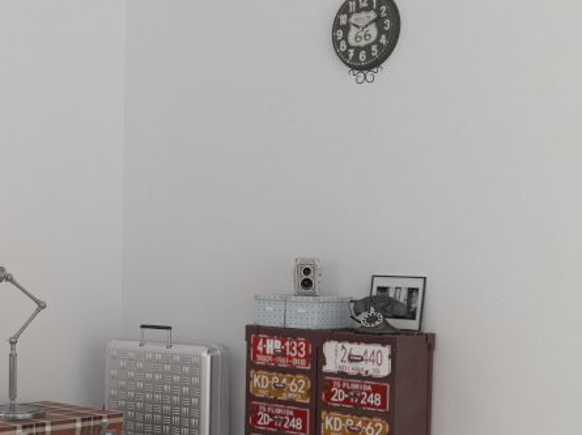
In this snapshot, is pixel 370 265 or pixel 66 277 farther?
pixel 66 277

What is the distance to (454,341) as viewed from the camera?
15.0 ft

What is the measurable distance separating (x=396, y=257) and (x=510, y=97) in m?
0.77

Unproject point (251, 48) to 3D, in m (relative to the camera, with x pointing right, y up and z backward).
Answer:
(-0.18, 0.75, -5.27)

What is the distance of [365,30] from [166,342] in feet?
5.27

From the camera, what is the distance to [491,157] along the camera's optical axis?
4.50 meters

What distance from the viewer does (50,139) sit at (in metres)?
5.41

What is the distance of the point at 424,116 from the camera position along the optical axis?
4697mm

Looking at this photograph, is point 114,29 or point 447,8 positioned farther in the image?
point 114,29

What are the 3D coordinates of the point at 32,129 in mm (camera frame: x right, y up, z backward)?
(-1194, 406, -5326)

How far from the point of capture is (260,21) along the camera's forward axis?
524 cm

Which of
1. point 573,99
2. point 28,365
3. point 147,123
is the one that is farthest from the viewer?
point 147,123

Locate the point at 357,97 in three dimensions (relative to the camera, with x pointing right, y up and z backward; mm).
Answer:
(270, 492, -4902)

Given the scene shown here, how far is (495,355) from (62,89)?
2.39 metres

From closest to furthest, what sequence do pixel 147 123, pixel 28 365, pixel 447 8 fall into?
pixel 447 8, pixel 28 365, pixel 147 123

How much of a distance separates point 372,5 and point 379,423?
5.54ft

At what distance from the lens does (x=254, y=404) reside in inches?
190

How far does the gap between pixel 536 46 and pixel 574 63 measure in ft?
0.55

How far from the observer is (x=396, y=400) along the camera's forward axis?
4393mm

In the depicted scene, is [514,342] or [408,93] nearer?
[514,342]

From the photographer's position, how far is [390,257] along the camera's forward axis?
4765 millimetres

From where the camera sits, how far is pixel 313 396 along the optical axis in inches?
182

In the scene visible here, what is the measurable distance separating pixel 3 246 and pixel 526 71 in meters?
2.38
